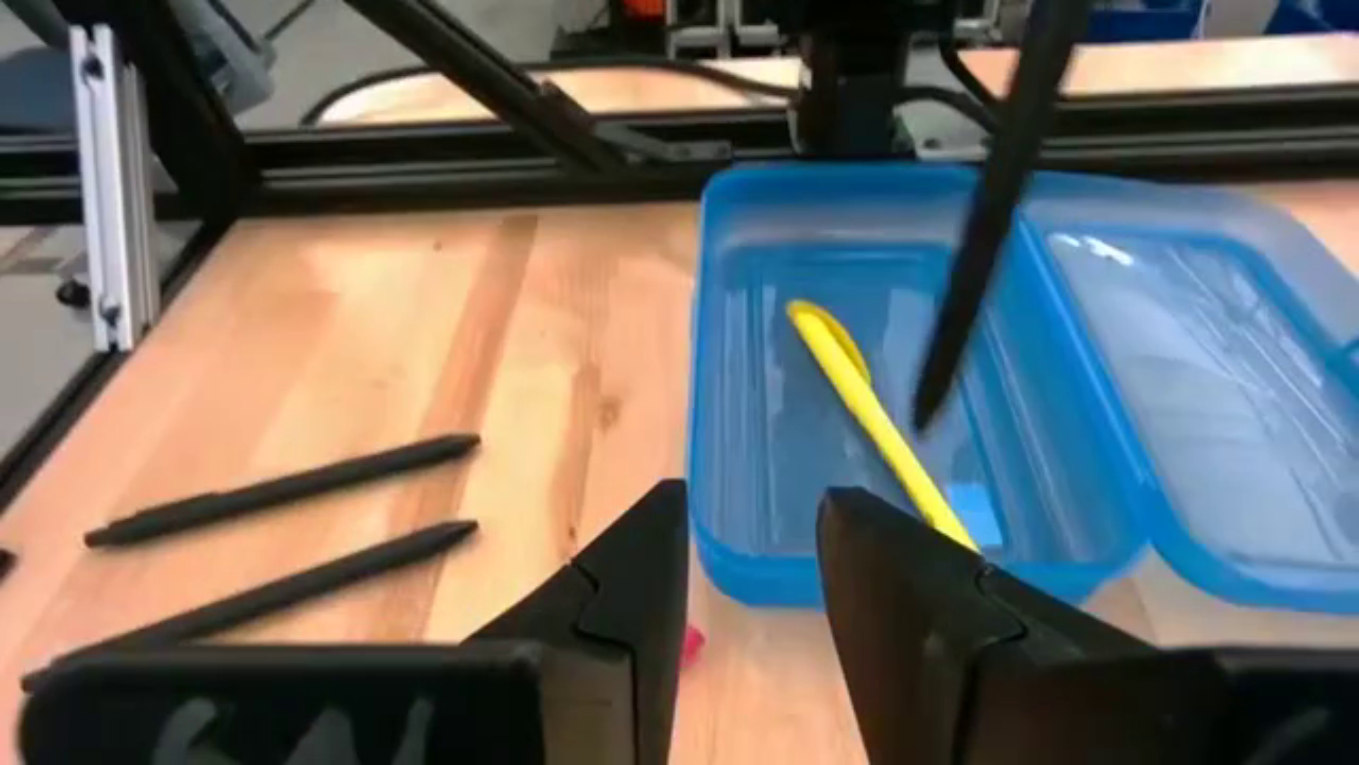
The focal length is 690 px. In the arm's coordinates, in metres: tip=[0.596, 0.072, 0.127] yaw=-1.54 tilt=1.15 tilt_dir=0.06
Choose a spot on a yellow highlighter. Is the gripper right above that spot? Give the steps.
Yellow highlighter: pixel (829, 341)
Going straight down, the gripper lands at: (751, 759)
Gap right in the picture ≈ 0.043 m
Gap up in the picture ≈ 0.155 m
Picture right, in the arm's axes = (cos(yaw), sin(yaw)) = (cos(-1.54), sin(-1.54)) = (0.031, -1.000)
Picture up, in the arm's axes = (-sin(yaw), cos(yaw)) = (1.000, 0.031)
Move = gap right × picture right + gap up × picture up = 0.043 × (0.031, -1.000) + 0.155 × (1.000, 0.031) = (0.156, -0.038) m
New position = tip + move = (0.596, 0.072) + (0.156, -0.038) = (0.752, 0.034) m
Length of the move = √(0.156² + (-0.038)²) = 0.161 m
Lined up (within 0.02 m)? 0.161 ≥ 0.02, so no
